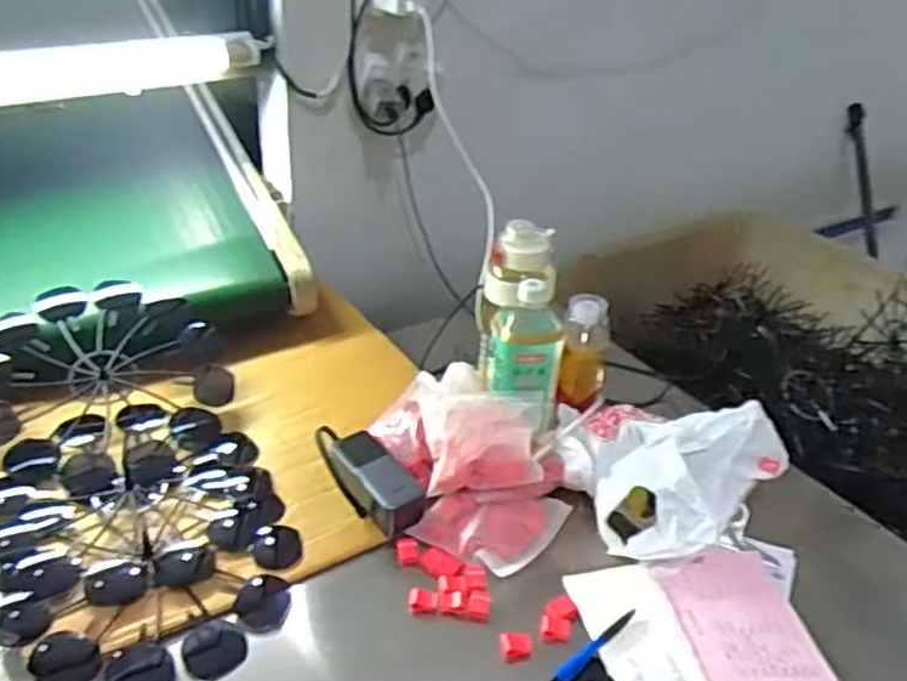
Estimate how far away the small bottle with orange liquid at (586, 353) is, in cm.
98.9
